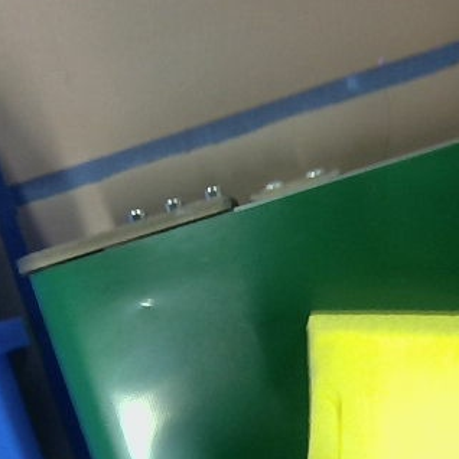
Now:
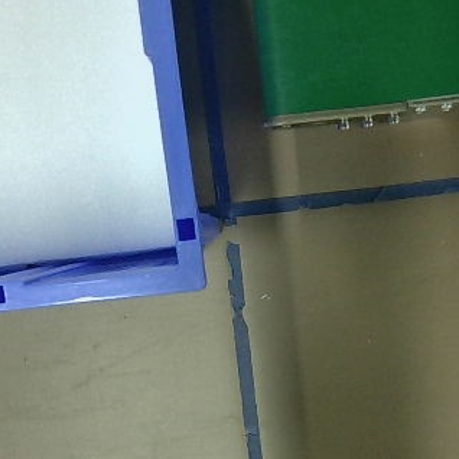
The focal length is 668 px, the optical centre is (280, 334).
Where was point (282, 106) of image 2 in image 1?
out of view
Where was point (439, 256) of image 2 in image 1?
out of view
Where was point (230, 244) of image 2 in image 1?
out of view
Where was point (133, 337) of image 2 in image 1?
out of view
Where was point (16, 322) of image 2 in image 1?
out of view
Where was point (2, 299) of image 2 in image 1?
out of view
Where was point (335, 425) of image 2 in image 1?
out of view
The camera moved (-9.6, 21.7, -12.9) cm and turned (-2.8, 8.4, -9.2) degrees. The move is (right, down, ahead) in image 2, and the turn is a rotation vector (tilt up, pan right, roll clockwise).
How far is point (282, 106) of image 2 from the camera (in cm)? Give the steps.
Match in image 1: out of view, so can't triangulate
Estimated depth ≈ 37.0 cm
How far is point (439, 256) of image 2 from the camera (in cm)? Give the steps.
Match in image 1: out of view, so can't triangulate
Estimated depth ≈ 45.8 cm
